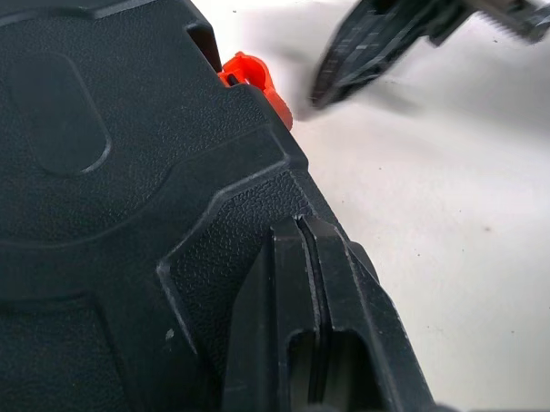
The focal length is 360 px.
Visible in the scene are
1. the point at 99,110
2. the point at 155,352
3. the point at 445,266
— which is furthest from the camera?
the point at 445,266

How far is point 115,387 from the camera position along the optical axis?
0.270 feet

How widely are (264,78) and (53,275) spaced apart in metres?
0.11

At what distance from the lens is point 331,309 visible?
0.206 ft

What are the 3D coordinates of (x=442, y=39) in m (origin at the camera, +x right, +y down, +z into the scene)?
(0.084, -0.084, 0.181)

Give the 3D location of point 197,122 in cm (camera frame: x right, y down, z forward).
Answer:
(-2.5, -2.7, 11.5)

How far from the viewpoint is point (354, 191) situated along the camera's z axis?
164 mm

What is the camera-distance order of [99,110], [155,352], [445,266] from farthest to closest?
[445,266] → [99,110] → [155,352]

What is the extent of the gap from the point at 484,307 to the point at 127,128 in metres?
0.15

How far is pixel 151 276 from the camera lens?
93mm

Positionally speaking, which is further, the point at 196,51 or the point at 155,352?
the point at 196,51

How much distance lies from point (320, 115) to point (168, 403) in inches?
5.71

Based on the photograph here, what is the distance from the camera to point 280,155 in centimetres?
11.2

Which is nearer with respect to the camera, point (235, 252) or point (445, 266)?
point (235, 252)

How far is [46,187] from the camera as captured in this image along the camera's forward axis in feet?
0.33

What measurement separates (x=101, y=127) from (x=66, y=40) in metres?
0.04

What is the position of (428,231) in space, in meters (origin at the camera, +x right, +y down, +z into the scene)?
(0.067, 0.011, 0.157)

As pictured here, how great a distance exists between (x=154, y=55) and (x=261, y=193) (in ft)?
0.21

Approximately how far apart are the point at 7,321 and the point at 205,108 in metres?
0.08

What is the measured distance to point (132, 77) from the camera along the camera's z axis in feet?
0.39

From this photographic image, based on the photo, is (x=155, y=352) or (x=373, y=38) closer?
(x=155, y=352)

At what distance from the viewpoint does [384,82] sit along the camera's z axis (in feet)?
0.64

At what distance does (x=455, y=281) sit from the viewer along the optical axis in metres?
0.15
